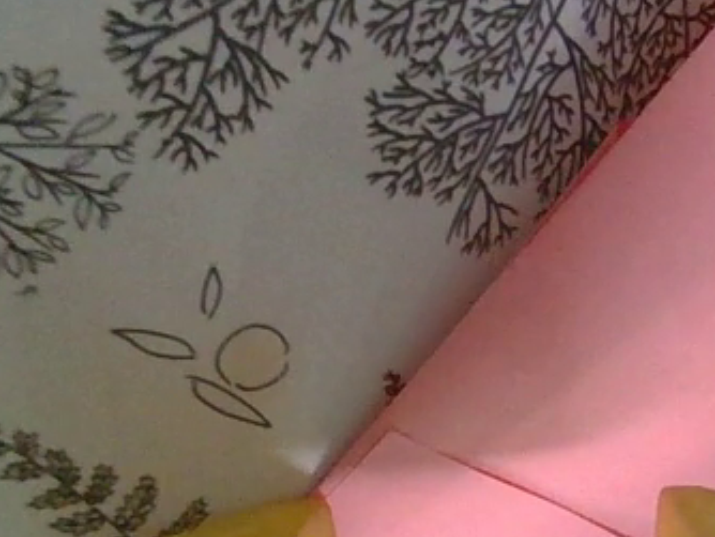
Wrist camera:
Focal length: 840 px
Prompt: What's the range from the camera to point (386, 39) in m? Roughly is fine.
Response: 0.08 metres

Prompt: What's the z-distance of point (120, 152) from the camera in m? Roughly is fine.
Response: 0.07 metres

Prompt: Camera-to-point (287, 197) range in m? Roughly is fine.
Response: 0.08 metres

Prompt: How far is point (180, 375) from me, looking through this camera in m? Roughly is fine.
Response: 0.08 metres

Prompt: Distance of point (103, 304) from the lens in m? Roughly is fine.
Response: 0.08 metres

